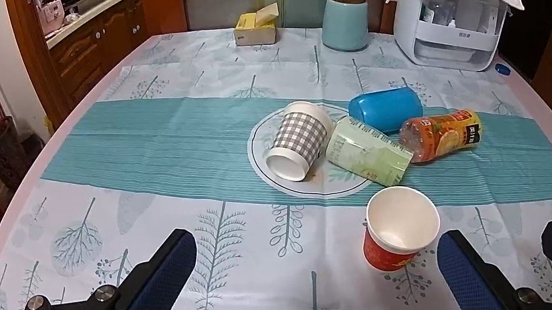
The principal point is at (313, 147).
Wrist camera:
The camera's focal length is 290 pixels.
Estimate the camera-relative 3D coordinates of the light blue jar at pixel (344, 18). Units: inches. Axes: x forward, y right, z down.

(24.0, 2.8, -12.0)

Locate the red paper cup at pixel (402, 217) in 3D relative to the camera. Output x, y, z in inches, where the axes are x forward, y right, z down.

(10.3, 3.3, 2.5)

